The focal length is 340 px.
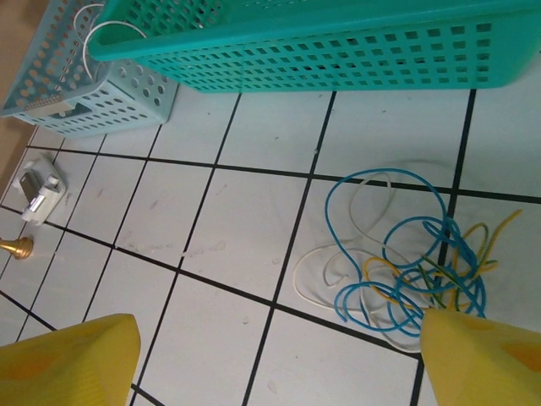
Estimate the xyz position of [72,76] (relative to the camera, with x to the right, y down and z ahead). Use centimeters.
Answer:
(-27.7, -18.2, 46.2)

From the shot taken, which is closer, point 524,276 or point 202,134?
point 524,276

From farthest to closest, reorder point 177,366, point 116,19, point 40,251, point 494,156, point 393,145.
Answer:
1. point 40,251
2. point 116,19
3. point 177,366
4. point 393,145
5. point 494,156

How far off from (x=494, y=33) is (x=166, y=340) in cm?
29.5

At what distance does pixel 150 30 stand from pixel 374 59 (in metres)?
0.220

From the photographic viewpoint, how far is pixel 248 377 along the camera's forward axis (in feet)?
0.753

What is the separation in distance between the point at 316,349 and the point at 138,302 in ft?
0.572

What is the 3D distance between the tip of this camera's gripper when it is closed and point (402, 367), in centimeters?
13.3

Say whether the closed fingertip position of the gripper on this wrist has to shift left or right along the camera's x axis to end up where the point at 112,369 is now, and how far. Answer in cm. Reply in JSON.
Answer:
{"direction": "left", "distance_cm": 4.0}

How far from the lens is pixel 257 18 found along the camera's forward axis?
34.9 cm

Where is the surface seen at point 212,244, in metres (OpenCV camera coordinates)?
(-0.049, 0.032, 0.283)

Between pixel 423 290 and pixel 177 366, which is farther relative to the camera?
pixel 177 366

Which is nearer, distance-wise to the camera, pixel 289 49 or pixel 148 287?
pixel 289 49

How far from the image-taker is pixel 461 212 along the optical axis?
0.654ft

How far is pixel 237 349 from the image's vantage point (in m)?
0.240

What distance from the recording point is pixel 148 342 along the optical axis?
282 millimetres

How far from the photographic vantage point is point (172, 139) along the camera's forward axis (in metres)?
0.354

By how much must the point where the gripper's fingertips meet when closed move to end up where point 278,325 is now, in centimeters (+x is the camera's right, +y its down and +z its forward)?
(0.4, 4.8, 13.9)

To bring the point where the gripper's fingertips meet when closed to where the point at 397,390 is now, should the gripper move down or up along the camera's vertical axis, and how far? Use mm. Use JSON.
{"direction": "down", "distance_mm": 69}

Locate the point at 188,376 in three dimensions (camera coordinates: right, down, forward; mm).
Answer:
(-62, 129, 252)

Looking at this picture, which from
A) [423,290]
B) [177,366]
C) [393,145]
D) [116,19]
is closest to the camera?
[423,290]

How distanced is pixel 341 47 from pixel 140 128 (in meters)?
0.274

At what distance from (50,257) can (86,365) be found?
0.395 meters

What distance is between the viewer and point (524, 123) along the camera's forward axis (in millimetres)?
198

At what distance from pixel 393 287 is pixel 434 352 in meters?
0.124

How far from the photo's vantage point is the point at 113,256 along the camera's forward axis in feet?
1.114

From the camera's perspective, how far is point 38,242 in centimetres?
41.7
